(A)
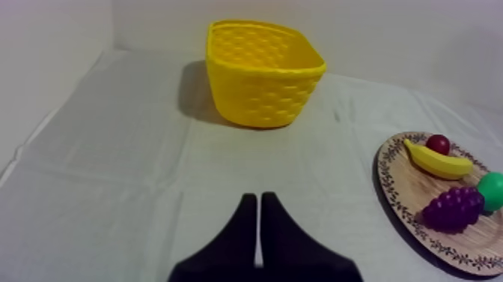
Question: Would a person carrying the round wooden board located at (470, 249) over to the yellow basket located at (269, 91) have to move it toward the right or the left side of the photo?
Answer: Left

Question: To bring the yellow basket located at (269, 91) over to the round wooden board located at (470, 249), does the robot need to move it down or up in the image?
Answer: Down

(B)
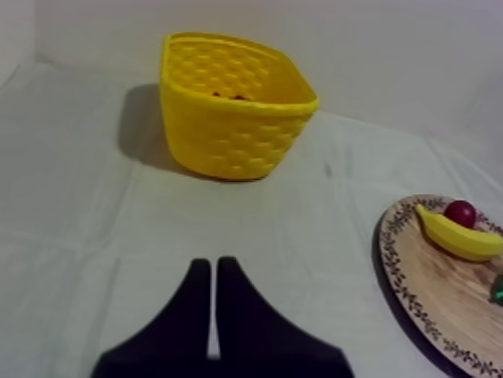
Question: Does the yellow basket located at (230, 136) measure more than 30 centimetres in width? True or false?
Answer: False

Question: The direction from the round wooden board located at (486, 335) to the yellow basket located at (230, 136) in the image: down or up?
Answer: Up

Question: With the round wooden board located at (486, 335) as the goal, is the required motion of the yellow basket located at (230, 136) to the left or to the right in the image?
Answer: Right

